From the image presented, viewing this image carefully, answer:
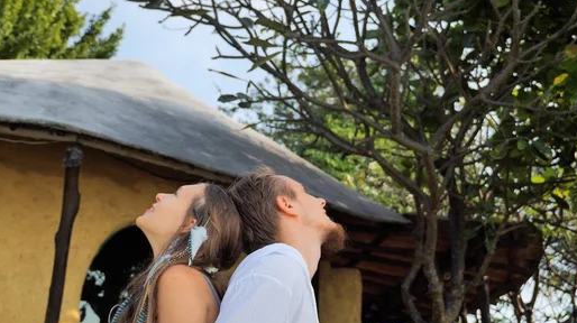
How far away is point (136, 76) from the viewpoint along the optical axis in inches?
295

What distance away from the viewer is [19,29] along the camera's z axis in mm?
15788

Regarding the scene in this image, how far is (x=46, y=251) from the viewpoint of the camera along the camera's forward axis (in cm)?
577

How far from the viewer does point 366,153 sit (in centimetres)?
592

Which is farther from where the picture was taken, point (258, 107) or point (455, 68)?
point (258, 107)

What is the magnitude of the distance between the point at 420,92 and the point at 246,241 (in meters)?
4.85

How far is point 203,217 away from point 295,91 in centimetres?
425

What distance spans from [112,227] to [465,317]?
4380 millimetres

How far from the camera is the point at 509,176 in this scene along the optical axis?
21.5 ft

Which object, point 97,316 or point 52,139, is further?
point 97,316

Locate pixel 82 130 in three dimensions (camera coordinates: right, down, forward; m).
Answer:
(-1.24, -0.19, 4.84)

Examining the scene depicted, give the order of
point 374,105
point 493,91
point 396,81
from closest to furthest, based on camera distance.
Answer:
point 396,81 → point 493,91 → point 374,105

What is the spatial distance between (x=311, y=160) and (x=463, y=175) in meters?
10.1

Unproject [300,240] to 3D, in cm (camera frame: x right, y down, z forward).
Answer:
(3, 18, 184)

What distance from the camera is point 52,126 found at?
15.7 feet

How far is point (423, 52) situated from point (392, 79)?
149cm

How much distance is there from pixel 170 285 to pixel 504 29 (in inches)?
196

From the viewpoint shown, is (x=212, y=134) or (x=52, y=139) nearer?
(x=52, y=139)

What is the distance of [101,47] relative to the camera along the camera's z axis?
17822mm

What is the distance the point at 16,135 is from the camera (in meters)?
4.98

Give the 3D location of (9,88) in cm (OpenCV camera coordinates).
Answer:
(-189, -50, 546)

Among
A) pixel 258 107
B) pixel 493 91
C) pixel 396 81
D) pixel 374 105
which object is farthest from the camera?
pixel 258 107

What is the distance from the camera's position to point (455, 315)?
599 centimetres
